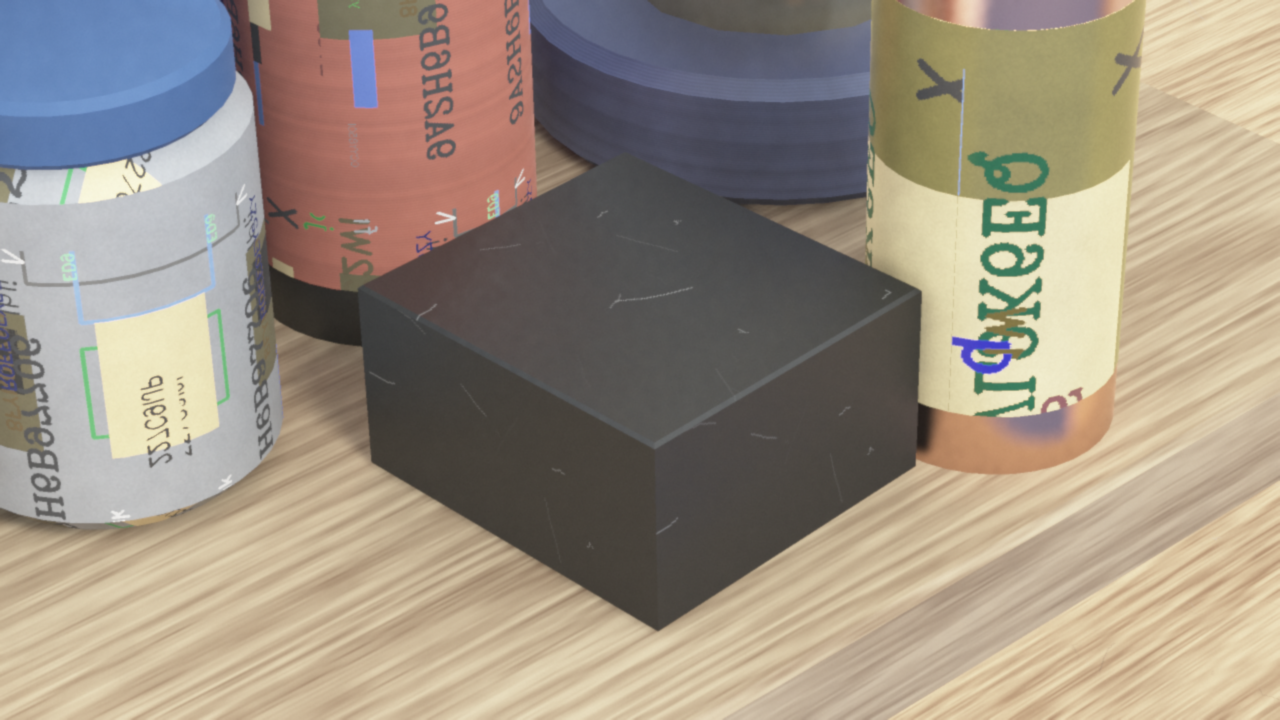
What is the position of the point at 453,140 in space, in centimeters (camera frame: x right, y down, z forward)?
(-4.2, -4.9, 69.2)

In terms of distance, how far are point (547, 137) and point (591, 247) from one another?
142 mm

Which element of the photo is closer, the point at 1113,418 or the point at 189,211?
the point at 189,211

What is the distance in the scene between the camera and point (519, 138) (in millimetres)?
711

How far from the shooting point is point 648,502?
1.996 ft

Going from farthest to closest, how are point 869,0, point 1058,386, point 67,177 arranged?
1. point 869,0
2. point 1058,386
3. point 67,177

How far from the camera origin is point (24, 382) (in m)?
0.63

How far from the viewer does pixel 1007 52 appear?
61.4 cm

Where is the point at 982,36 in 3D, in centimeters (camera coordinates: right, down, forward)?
(6.8, -6.4, 61.3)

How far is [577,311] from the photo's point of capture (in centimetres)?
64.1

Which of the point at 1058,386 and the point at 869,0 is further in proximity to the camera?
the point at 869,0

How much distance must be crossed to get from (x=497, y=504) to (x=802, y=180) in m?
0.15

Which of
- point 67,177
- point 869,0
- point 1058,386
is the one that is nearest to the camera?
point 67,177

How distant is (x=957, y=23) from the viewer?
24.18 inches

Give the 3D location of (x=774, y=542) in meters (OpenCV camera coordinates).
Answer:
(0.028, 0.038, 0.642)

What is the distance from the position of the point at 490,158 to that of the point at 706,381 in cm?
10.9

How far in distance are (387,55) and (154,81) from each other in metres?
0.08

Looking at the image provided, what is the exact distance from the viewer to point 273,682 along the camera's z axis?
0.61 m

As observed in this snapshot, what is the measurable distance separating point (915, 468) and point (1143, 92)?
0.18 metres

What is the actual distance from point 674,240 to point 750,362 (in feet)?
0.17

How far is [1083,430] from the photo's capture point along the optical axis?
672 millimetres

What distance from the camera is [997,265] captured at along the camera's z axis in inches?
25.23

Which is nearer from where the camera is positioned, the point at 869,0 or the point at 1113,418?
the point at 1113,418
